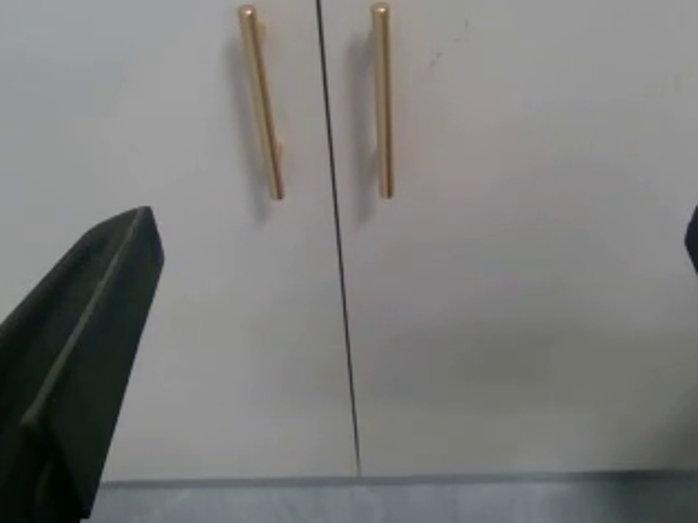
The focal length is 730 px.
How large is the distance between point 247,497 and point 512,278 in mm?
456

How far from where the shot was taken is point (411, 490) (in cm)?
86.2

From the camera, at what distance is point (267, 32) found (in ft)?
1.47

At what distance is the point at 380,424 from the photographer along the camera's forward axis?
773 millimetres

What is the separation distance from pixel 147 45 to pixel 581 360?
18.20 inches

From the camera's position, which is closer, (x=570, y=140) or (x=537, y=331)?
(x=570, y=140)

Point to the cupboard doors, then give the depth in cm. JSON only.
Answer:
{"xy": [320, 185], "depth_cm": 53.5}

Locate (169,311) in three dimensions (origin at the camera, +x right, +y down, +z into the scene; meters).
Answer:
(-0.159, 0.044, 0.644)

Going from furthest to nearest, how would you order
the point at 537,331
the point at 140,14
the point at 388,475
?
the point at 388,475 > the point at 537,331 > the point at 140,14

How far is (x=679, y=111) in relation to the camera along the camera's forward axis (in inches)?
18.62

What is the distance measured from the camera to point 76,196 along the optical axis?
553 mm

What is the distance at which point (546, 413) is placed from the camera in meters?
0.74

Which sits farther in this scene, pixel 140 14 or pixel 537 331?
pixel 537 331

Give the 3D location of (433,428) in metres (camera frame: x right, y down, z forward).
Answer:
(0.090, 0.179, 0.773)

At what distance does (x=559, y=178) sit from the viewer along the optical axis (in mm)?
521

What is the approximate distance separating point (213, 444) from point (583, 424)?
15.90 inches

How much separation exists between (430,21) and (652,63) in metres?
0.14

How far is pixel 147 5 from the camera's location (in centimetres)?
43.9
